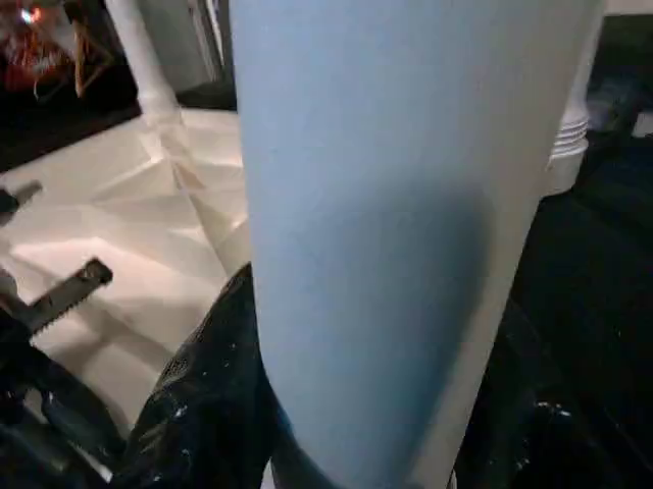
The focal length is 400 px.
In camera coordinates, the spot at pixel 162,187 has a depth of 44.2 centimeters.
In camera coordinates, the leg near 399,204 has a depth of 4.7 centimeters.
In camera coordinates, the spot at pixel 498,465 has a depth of 6.7 centimeters.
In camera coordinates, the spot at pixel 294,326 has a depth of 6.0 centimeters.
